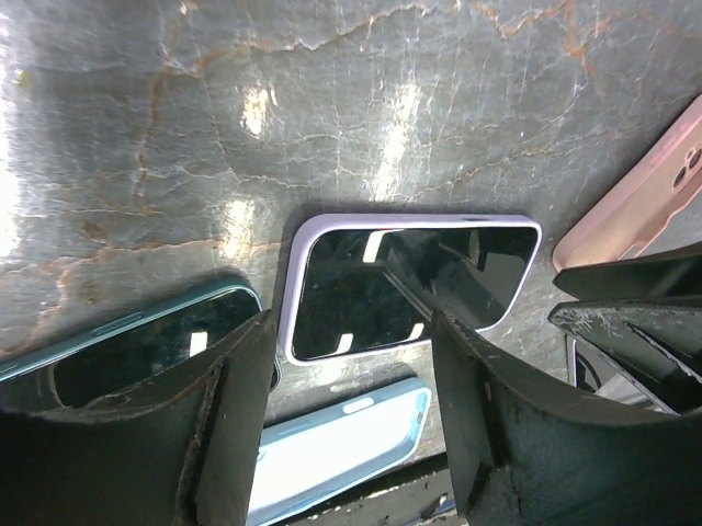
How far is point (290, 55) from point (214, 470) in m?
0.128

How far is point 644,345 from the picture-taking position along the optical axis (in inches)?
8.70

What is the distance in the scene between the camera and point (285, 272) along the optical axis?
189 millimetres

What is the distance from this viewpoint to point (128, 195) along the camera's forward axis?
5.62 inches

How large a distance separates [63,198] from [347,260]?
106 millimetres

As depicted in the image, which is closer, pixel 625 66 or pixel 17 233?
pixel 17 233

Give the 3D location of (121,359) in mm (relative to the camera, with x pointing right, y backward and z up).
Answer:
(-90, -163, -36)

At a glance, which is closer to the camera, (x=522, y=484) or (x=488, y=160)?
(x=522, y=484)

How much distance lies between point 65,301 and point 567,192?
0.262 meters

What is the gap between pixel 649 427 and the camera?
0.139 ft

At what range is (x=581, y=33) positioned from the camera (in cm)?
20.3

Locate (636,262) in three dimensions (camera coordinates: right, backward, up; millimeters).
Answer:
(164, -250, 2)

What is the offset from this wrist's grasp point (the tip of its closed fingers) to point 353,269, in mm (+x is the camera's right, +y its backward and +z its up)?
(0, -44, 17)

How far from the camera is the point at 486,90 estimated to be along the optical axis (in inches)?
7.59

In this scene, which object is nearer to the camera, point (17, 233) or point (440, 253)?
point (17, 233)

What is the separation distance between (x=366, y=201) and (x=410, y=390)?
0.436 feet

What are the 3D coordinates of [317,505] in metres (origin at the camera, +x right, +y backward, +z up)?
(-0.028, -0.305, -0.172)

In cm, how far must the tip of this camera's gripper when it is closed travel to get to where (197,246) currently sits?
6.6

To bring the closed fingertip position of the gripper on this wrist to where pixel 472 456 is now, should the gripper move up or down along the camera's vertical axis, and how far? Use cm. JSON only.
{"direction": "down", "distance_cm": 2.4}

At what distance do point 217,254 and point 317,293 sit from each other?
4.6cm

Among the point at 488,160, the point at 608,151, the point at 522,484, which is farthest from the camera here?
the point at 608,151

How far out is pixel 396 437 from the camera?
12.14 inches

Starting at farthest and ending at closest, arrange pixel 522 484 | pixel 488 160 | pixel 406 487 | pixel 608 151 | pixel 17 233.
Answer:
pixel 406 487 → pixel 608 151 → pixel 488 160 → pixel 17 233 → pixel 522 484

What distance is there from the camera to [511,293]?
0.268 metres

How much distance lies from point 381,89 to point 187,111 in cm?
7.3

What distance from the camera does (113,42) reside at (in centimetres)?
12.1

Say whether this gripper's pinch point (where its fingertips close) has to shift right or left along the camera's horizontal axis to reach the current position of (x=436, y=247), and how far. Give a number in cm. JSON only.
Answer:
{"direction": "right", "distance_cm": 4.1}
